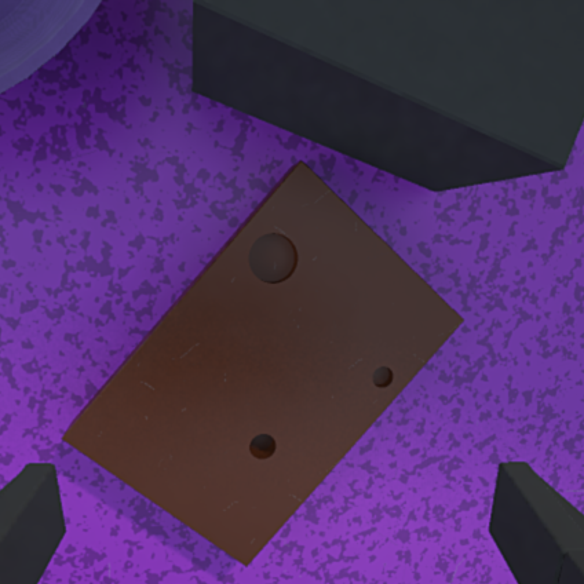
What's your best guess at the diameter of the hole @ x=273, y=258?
2 cm
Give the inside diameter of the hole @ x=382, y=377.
1 cm
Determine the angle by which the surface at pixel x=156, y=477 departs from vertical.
90 deg
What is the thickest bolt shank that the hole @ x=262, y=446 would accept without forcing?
1 cm
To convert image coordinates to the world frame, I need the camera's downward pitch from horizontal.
77 deg
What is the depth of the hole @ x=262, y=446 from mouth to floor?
1 cm
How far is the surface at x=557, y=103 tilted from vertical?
90 deg
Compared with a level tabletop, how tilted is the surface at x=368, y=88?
89 deg
